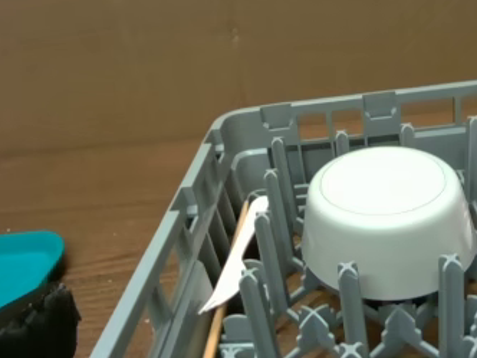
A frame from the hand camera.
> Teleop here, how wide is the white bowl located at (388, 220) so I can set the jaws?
10.2 centimetres.
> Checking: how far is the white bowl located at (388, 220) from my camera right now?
26.6 centimetres.
